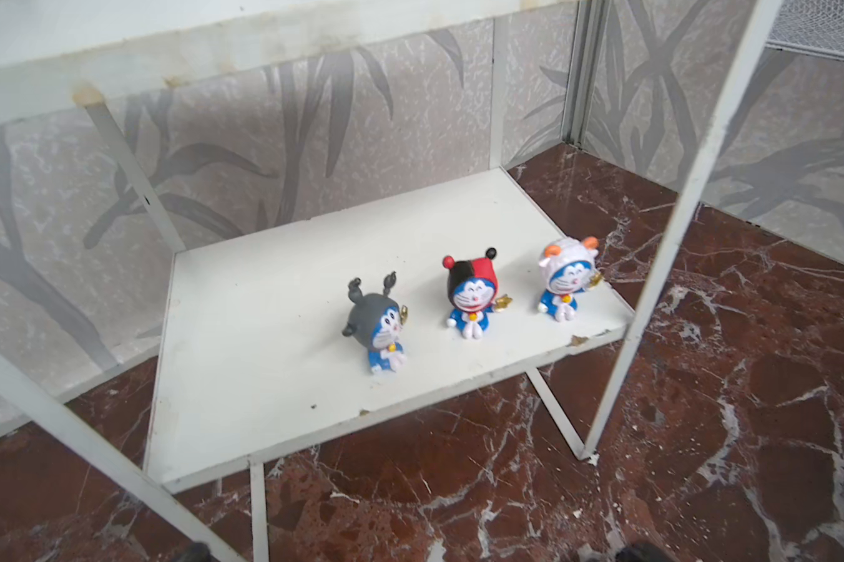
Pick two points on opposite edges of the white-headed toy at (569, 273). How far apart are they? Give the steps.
Actual size ≈ 4.8 cm
Opposite edges: (569, 320), (570, 238)
Size in pixels = sqrt((570 - 569)^2 + (320 - 238)^2) = 82 px
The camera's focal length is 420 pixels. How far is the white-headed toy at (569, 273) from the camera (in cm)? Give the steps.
Depth = focal length * actual size / size in pixels = 420 * 4.8 / 82 = 24.6 cm
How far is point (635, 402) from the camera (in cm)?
40.4
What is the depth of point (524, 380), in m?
0.43
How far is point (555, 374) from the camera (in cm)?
43.2
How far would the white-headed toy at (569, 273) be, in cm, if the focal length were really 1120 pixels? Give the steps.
Depth = focal length * actual size / size in pixels = 1120 * 4.8 / 82 = 65.6 cm
